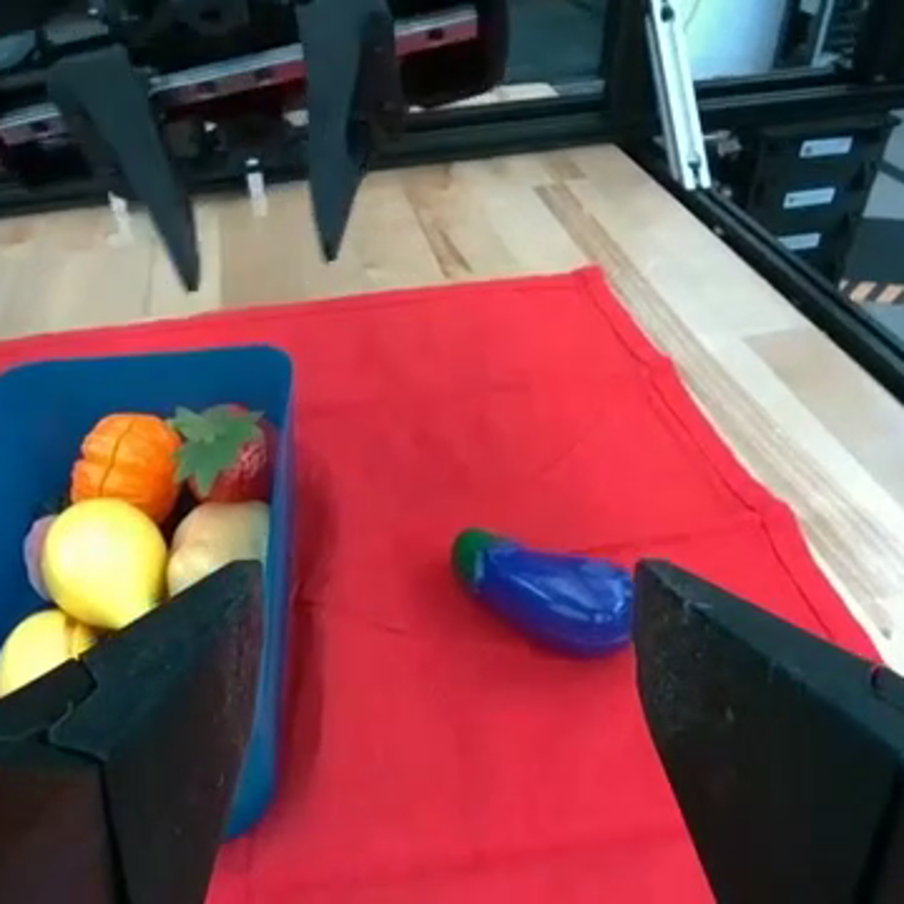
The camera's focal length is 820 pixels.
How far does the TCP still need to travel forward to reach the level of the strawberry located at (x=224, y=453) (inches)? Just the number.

7.2

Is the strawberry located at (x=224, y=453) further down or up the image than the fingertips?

up

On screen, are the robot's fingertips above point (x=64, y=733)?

yes

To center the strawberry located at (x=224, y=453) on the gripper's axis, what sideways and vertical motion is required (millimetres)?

left 66, down 43

